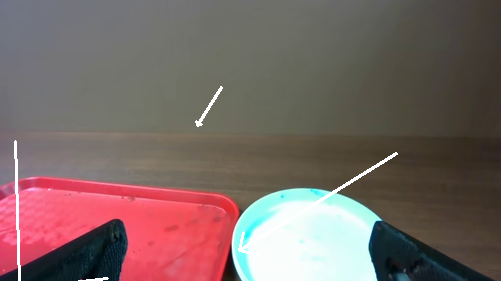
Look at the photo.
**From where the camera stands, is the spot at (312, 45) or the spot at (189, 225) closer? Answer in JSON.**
{"result": "spot at (189, 225)"}

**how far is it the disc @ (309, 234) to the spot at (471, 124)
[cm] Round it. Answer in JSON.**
{"result_cm": 52}

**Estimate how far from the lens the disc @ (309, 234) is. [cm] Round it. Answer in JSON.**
{"result_cm": 32}

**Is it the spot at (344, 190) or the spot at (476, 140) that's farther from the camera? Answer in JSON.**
{"result": "spot at (476, 140)"}

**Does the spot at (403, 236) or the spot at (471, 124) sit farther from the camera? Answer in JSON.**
{"result": "spot at (471, 124)"}

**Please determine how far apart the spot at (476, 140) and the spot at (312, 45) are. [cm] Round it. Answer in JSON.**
{"result_cm": 44}

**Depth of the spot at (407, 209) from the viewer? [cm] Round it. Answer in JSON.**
{"result_cm": 37}

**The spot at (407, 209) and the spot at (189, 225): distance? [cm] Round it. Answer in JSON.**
{"result_cm": 32}

